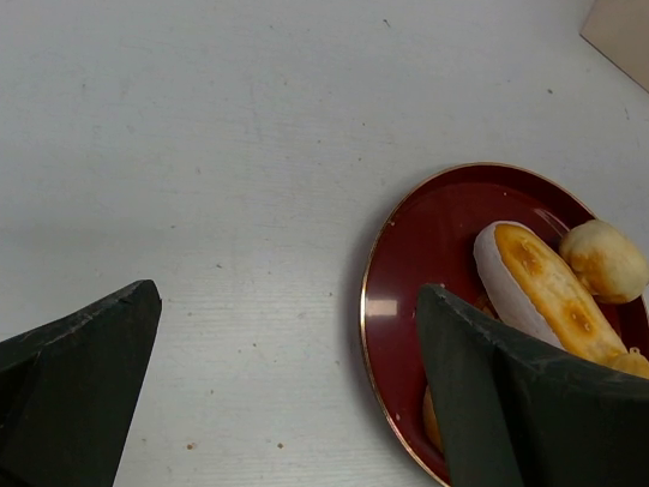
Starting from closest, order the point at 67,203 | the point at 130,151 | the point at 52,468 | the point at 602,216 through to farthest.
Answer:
the point at 52,468 → the point at 67,203 → the point at 130,151 → the point at 602,216

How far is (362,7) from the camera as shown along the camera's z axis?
1.591ft

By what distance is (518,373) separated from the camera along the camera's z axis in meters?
0.08

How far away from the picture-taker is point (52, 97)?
35.9cm

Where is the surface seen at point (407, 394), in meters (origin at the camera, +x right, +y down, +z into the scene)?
(0.067, 0.123, 0.387)

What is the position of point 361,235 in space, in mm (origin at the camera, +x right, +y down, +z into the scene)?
(32, -7, 418)

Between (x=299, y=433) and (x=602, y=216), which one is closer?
(x=299, y=433)

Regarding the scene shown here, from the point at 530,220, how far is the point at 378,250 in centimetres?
17.8

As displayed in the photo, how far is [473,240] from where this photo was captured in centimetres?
45.1

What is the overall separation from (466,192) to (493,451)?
15.56 inches

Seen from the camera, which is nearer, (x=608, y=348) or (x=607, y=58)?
(x=608, y=348)

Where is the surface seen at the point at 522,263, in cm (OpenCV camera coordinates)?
(16.8, 1.7, 40.7)

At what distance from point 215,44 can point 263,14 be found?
61 mm

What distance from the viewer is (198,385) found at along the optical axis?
0.34 metres

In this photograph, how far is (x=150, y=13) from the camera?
0.41 m

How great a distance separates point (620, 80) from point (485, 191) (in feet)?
0.92

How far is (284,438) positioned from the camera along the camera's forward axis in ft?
1.16

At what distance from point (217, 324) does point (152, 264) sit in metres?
0.07

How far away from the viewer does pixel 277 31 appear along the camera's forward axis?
0.44 metres

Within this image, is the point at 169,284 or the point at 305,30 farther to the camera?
the point at 305,30

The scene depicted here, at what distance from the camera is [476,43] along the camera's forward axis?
0.53 m

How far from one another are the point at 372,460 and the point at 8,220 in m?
0.33

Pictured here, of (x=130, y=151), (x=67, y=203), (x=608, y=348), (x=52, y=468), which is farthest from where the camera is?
(x=608, y=348)
